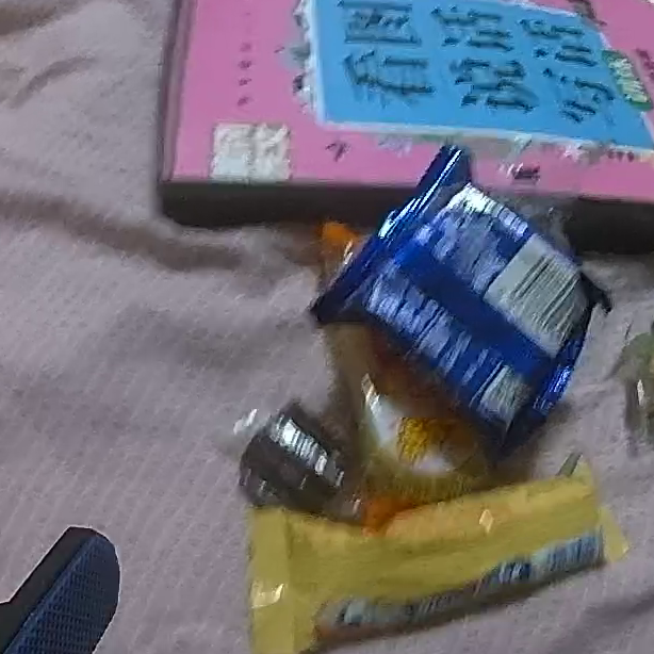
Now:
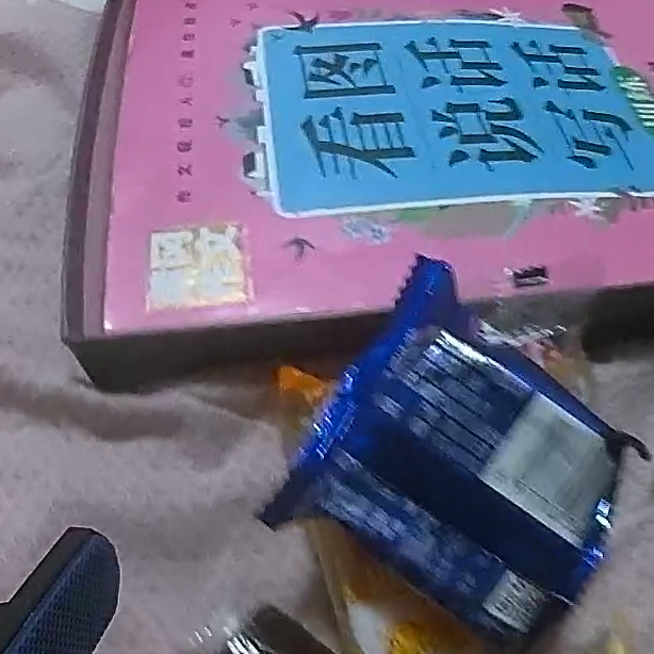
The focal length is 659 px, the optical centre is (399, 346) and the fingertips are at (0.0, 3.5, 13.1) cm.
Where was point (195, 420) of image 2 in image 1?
[251, 259]
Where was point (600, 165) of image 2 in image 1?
[585, 121]
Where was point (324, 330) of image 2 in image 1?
[365, 196]
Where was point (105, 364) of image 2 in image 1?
[187, 202]
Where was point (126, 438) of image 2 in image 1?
[192, 268]
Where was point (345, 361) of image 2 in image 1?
[380, 216]
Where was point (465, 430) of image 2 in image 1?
[475, 258]
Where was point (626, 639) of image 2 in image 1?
[592, 472]
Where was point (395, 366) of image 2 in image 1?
[427, 208]
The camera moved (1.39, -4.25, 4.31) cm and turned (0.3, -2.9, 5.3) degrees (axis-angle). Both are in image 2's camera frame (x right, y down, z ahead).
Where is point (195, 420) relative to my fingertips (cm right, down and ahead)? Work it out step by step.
Match in image 1: (251, 259)
Lens distortion: small
With the camera's turn undone = (251, 259) rotated by (-0.3, 2.9, -5.3) degrees = (279, 276)
Disparity in y = 276 - 420 = -144 px
Pixels from centre = 276 - 346 = -70 px
Depth = (focal length * move down - pixels from centre * move ahead) / disparity = (659 * (-4.25) - (-70) * 4.31) / (-144) = (-2800.75 - (-301.7)) / (-144) = -2499.05 / (-144) = 17.4 cm
Right of the camera: about -5.6 cm
Down from the camera: about 2.0 cm
Offset = (right, down, depth) - fingertips = (-5.6, 2.0, 17.4) - (0.0, 3.5, 13.1) = (-5.6, -1.5, 4.3) cm
If I closed now, would that point be between the fingertips? no
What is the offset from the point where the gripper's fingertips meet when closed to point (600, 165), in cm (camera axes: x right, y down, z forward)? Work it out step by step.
Match in image 1: (585, 121)
Lens distortion: too large to triangulate
Estimated depth: about 24.6 cm
Right of the camera: about 8.0 cm
Down from the camera: about -7.2 cm
Offset = (right, down, depth) - fingertips = (8.0, -7.2, 24.6) - (0.0, 3.5, 13.1) = (8.0, -10.7, 11.5) cm
If I closed now, would that point be between the fingertips? no
